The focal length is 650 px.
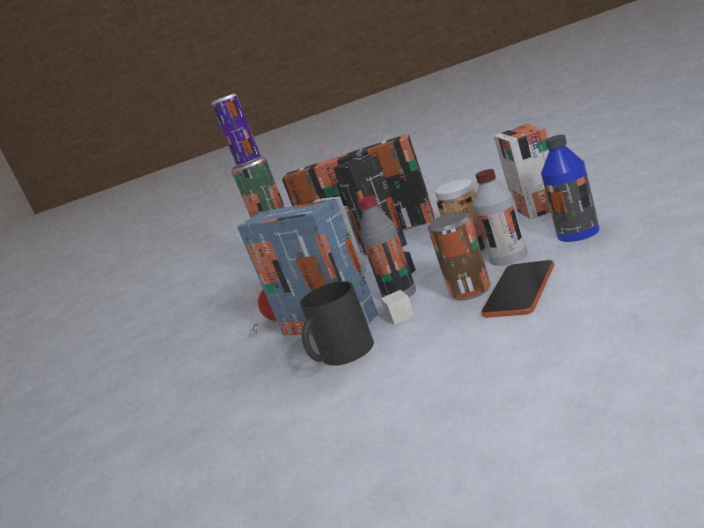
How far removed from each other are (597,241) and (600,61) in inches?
71.35

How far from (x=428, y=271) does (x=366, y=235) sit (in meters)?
0.17

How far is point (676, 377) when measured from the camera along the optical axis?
656 mm

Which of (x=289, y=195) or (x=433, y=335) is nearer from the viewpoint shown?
(x=433, y=335)

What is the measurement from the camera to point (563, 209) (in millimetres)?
1034

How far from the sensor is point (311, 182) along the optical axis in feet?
4.58

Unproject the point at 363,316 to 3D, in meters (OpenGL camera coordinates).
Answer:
(0.016, -0.076, -0.940)

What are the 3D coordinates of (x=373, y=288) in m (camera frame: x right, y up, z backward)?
(0.038, -0.043, -1.161)

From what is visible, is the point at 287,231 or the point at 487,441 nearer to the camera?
the point at 487,441

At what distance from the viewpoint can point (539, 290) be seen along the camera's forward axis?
0.92m

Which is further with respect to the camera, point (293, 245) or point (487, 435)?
point (293, 245)

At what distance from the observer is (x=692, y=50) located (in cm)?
213.5

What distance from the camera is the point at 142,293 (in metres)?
1.68

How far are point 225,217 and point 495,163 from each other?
97.7 centimetres

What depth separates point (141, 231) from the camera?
8.345 ft

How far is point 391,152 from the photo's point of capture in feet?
4.44

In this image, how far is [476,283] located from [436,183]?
74.9 cm

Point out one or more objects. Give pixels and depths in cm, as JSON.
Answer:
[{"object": "bottle", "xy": [568, 193], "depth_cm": 101.9}, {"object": "can", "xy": [236, 129], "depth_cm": 125.9}, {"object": "mug", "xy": [335, 324], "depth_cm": 90.8}]
